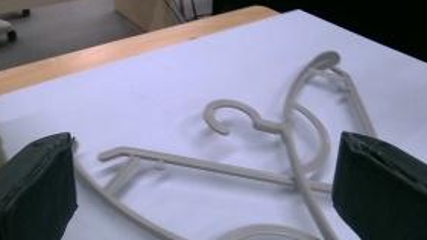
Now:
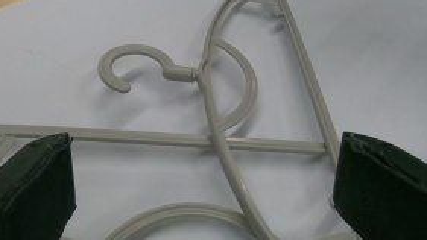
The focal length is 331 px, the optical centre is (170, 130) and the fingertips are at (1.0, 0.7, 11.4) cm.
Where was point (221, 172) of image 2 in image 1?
[303, 206]
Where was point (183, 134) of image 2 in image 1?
[270, 172]
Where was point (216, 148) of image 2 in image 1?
[298, 185]
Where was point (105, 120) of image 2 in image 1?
[204, 155]
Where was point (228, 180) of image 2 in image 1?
[310, 211]
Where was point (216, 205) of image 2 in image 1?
[300, 230]
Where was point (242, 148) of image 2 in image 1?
[319, 189]
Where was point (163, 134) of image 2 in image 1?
[254, 170]
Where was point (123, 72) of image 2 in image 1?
[221, 119]
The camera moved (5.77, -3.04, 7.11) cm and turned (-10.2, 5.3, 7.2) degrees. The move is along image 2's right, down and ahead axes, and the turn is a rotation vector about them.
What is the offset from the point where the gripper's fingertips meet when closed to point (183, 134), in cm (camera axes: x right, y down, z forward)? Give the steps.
In image 1: (270, 172)
Lens distortion: small
Corrected for the turn = (270, 172) rotated by (10.2, -5.3, -7.2) degrees = (238, 102)
Parallax in x = 238 - 183 = 55 px
Pixels from centre = 238 - 170 = 68 px
Depth = (focal length * move right - pixels from centre * move ahead) / parallax = (331 * 5.77 - 68 * 7.11) / 55 = (1909.87 - 483.48) / 55 = 1426.39 / 55 = 25.9 cm
Right of the camera = (x - centre x) * depth / focal length = (183 - 170) * 25.9 / 331 = 1.0 cm
Down from the camera = (y - centre y) * depth / focal length = (134 - 130) * 25.9 / 331 = 0.3 cm
From the fingertips = (right, down, depth) - fingertips = (1.0, 0.3, 25.9) - (1.0, 0.7, 11.4) = (0.0, -0.4, 14.5) cm
Would closing now pinch that exact spot? no
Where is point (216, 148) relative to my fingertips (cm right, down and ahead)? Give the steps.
In image 1: (298, 185)
Lens distortion: small
Corrected for the turn = (298, 185) rotated by (10.2, -5.3, -7.2) degrees = (265, 111)
Parallax in x = 265 - 216 = 49 px
Pixels from centre = 265 - 170 = 95 px
Depth = (focal length * move right - pixels from centre * move ahead) / parallax = (331 * 5.77 - 95 * 7.11) / 49 = (1909.87 - 675.45) / 49 = 1234.42 / 49 = 25.2 cm
Right of the camera = (x - centre x) * depth / focal length = (216 - 170) * 25.2 / 331 = 3.5 cm
Down from the camera = (y - centre y) * depth / focal length = (148 - 130) * 25.2 / 331 = 1.4 cm
From the fingertips = (right, down, depth) - fingertips = (3.5, 1.4, 25.2) - (1.0, 0.7, 11.4) = (2.5, 0.7, 13.8) cm
Would closing now pinch that exact spot? no
